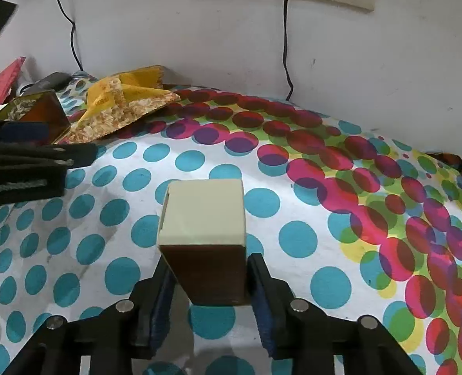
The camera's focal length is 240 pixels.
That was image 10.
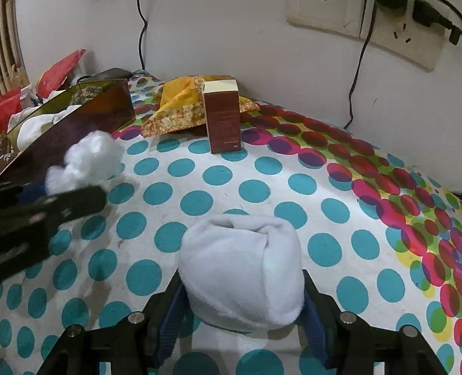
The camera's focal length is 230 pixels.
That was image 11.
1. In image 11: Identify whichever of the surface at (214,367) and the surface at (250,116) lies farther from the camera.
the surface at (250,116)
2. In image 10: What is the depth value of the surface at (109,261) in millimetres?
134 mm
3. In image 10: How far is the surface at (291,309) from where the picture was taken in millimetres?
75 mm
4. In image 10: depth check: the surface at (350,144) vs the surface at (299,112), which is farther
the surface at (299,112)
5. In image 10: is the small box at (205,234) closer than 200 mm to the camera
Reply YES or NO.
YES
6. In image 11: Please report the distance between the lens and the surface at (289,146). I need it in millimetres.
217 mm
